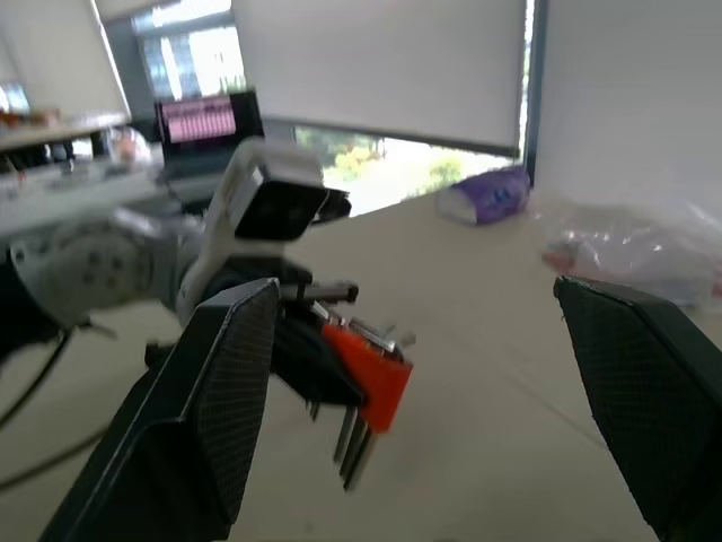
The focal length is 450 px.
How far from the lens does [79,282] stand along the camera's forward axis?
0.873ft

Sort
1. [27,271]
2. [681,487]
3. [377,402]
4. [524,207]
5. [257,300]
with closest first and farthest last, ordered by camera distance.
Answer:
[681,487]
[257,300]
[377,402]
[27,271]
[524,207]

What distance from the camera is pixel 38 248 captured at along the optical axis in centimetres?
26.7

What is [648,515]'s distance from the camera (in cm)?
7.1

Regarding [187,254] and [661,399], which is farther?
[187,254]

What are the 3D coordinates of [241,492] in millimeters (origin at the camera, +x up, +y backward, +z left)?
(-38, -76, 20)

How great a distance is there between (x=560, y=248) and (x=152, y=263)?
46.1 cm

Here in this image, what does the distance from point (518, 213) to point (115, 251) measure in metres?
0.59

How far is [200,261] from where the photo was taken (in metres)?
0.25

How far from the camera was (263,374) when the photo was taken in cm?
9.1

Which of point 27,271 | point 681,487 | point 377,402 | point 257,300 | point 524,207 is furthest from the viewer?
point 524,207

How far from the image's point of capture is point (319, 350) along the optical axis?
0.569 feet

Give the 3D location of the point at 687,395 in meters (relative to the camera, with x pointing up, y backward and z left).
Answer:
(-0.017, -0.062, -0.046)

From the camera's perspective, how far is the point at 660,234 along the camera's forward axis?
0.51 metres

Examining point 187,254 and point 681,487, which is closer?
point 681,487

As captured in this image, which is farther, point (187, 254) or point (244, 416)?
point (187, 254)

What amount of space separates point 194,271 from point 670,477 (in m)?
0.23

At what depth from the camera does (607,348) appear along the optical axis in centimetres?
8.2

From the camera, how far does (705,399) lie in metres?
0.06

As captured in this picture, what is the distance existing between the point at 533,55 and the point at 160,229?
0.86 m

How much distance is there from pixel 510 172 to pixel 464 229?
0.14 m

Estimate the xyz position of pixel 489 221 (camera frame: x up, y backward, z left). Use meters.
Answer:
(0.076, -0.685, -0.204)

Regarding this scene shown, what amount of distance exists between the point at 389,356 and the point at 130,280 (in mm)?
188
